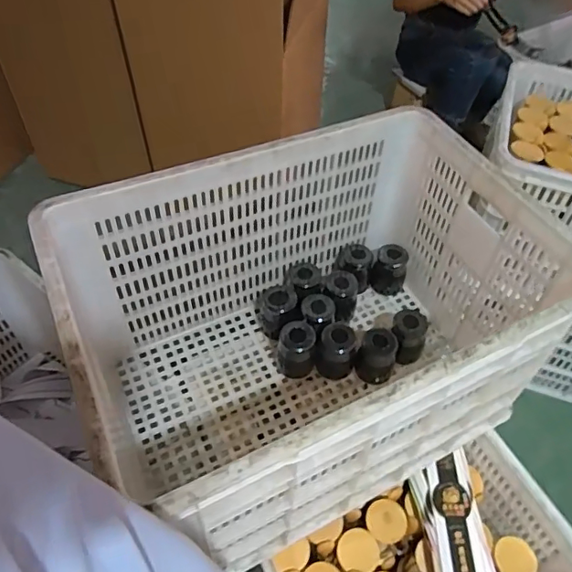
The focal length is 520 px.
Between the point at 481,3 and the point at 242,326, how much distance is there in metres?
1.027

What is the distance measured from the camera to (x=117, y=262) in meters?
0.773

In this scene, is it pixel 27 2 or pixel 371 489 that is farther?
pixel 27 2

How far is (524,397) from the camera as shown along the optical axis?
48.33 inches

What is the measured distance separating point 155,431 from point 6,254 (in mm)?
521

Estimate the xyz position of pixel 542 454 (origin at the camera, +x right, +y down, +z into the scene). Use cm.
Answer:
(57.5, 37.8, 115.2)

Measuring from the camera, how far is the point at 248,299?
980 millimetres

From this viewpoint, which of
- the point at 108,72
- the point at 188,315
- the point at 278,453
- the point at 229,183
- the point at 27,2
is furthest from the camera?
the point at 108,72

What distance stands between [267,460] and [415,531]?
500 mm

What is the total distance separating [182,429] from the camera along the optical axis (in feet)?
2.749

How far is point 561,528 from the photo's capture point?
76.4 cm

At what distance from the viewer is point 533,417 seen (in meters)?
1.199

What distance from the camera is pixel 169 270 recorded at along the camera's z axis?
2.739 ft

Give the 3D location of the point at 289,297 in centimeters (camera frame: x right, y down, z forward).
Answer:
(0.6, 2.0, 91.9)

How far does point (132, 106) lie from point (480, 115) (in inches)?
45.41

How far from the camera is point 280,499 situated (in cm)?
59.5

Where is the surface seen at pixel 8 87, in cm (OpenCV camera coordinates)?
(-81.6, -58.7, 154.1)

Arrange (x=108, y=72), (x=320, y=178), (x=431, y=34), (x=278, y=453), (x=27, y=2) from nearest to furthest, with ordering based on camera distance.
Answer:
1. (x=278, y=453)
2. (x=320, y=178)
3. (x=27, y=2)
4. (x=108, y=72)
5. (x=431, y=34)

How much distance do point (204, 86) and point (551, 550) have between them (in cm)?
137.7

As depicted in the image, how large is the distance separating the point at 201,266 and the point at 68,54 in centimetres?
96.4

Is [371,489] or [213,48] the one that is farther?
[213,48]

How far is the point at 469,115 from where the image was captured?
1700 millimetres

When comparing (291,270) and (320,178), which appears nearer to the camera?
(320,178)
